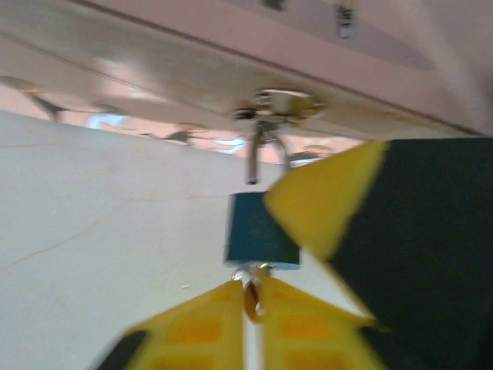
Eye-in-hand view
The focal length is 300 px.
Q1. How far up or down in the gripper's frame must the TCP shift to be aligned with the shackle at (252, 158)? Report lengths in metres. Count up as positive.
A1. 0.035

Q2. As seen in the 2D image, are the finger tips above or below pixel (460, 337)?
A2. above

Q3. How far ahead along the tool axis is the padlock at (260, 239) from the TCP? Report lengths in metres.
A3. 0.006

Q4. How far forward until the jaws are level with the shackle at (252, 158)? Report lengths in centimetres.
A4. 2.7

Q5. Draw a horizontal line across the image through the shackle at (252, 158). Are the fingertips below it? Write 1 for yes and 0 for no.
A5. 1

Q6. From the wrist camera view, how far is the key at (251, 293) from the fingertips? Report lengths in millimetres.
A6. 13

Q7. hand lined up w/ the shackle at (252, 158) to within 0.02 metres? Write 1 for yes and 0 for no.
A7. 0

